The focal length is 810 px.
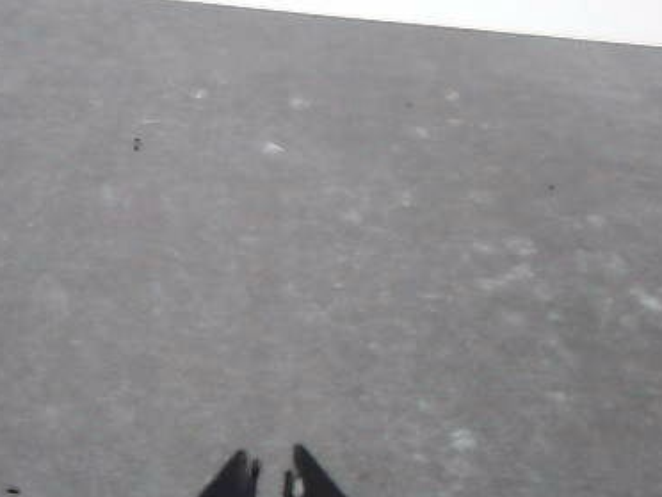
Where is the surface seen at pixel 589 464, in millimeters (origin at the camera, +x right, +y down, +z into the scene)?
(91, 76, 292)

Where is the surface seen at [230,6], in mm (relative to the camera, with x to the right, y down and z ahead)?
(-87, -208, 702)

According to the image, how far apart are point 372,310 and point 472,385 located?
5.6 centimetres

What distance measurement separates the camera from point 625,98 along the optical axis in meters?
0.627

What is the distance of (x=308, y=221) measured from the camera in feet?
1.343

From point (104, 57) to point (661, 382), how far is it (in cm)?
41.4

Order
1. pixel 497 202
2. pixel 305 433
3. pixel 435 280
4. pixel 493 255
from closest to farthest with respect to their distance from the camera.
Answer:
1. pixel 305 433
2. pixel 435 280
3. pixel 493 255
4. pixel 497 202

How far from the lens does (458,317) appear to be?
35.6 cm

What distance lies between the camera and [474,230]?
0.425 meters

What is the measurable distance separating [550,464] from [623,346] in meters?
0.089

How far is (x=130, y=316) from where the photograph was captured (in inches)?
12.74

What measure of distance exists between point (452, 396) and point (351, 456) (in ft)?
0.181

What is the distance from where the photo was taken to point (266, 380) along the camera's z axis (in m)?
0.304

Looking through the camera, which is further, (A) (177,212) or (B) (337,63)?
(B) (337,63)

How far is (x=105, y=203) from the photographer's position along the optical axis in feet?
1.300

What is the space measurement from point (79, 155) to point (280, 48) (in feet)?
0.787

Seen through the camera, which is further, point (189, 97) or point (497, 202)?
point (189, 97)

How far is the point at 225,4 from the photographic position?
0.704 meters

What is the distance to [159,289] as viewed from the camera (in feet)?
1.123

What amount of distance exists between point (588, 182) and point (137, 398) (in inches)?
12.51

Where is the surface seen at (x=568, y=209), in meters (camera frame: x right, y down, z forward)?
(0.130, -0.021, 0.460)

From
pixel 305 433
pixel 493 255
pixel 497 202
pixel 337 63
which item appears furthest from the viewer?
pixel 337 63

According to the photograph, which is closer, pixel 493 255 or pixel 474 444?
pixel 474 444
